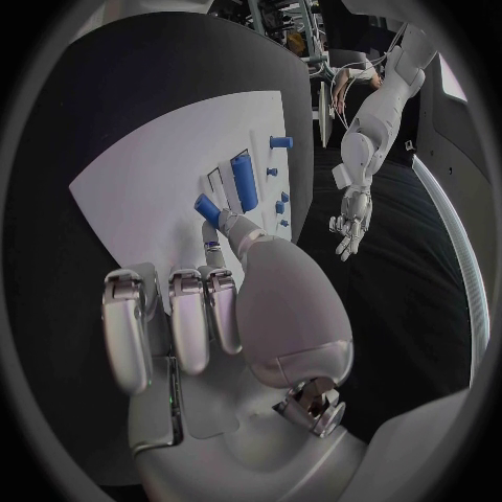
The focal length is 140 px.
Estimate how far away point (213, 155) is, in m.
0.157
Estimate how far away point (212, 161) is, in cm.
15.8
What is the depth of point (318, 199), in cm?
132.7
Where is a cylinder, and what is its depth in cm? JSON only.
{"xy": [243, 181], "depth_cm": 17.4}
